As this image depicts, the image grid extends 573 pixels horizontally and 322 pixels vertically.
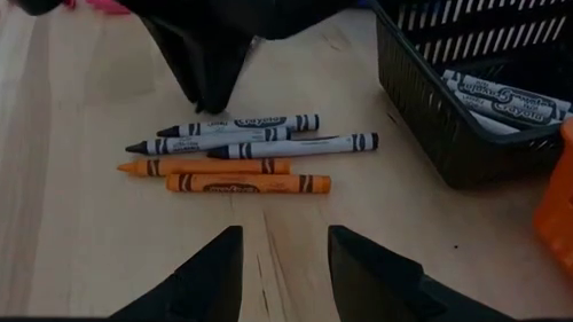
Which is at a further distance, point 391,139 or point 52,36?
point 52,36

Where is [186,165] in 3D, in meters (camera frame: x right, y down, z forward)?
(-0.052, 0.002, 0.190)

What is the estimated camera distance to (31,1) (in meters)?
0.122

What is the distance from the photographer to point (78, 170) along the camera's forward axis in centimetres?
19.8

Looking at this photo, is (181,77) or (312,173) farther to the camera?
(181,77)

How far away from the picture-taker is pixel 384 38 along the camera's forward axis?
20.1cm

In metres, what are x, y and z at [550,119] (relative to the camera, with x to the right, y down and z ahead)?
(0.140, -0.022, 0.208)

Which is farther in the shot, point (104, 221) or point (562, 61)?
point (562, 61)

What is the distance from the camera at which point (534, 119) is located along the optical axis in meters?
0.209

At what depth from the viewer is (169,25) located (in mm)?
180

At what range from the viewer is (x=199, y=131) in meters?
0.206

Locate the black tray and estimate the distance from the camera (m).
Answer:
(509, 96), 0.216 m

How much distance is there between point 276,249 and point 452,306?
0.113 meters

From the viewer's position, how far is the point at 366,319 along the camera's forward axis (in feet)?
0.261

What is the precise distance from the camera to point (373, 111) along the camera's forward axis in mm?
226

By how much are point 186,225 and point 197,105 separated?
84 mm

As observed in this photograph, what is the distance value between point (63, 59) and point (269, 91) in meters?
0.159
